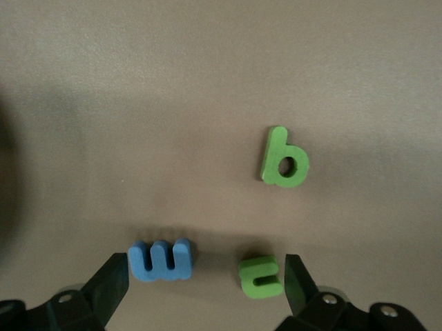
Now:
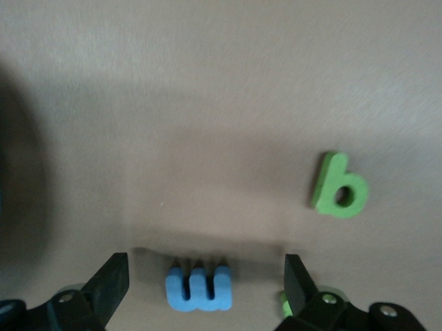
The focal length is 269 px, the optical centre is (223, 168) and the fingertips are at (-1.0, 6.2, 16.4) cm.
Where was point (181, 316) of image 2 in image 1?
[145, 286]
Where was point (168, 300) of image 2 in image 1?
[132, 271]
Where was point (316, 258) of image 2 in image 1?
[269, 228]
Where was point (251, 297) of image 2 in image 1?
[211, 268]
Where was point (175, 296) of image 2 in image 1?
[138, 267]
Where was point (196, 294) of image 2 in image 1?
[157, 264]
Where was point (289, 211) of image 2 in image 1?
[239, 183]
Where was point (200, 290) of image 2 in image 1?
[161, 261]
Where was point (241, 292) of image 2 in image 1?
[201, 263]
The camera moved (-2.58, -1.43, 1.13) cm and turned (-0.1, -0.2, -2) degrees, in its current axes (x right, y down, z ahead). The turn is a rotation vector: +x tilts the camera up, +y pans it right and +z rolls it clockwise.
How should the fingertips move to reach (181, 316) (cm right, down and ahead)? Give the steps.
Same point in image 1: (145, 286)
Lens distortion: small
Corrected for the turn = (145, 286) rotated by (0.1, 0.2, 2) degrees = (142, 283)
Parallax in x = 142 - 181 = -39 px
Pixels from centre = 142 - 223 = -81 px
Depth = (focal length * move right - pixels from centre * move ahead) / parallax = (269 * (-2.58) - (-81) * 1.13) / (-39) = (-694.02 - (-91.53)) / (-39) = -602.49 / (-39) = 15.4 cm
Right of the camera = (x - centre x) * depth / focal length = (181 - 223) * 15.4 / 269 = -2.4 cm
Down from the camera = (y - centre y) * depth / focal length = (316 - 168) * 15.4 / 269 = 8.5 cm
From the fingertips = (right, down, depth) - fingertips = (-2.4, 8.5, 15.4) - (-1.0, 6.2, 16.4) = (-1.4, 2.3, -1.0) cm
Would closing now pinch that exact spot? no
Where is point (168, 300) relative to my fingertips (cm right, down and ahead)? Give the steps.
Same point in image 1: (132, 271)
Lens distortion: small
Corrected for the turn = (132, 271) rotated by (0.1, 0.2, 2) degrees = (130, 267)
Parallax in x = 130 - 168 = -38 px
Pixels from centre = 130 - 223 = -93 px
Depth = (focal length * move right - pixels from centre * move ahead) / parallax = (269 * (-2.58) - (-93) * 1.13) / (-38) = (-694.02 - (-105.09)) / (-38) = -588.93 / (-38) = 15.5 cm
Right of the camera = (x - centre x) * depth / focal length = (168 - 223) * 15.5 / 269 = -3.2 cm
Down from the camera = (y - centre y) * depth / focal length = (300 - 168) * 15.5 / 269 = 7.6 cm
From the fingertips = (right, down, depth) - fingertips = (-3.2, 7.6, 15.5) - (-1.0, 6.2, 16.4) = (-2.2, 1.4, -0.9) cm
Would closing now pinch that exact spot? maybe
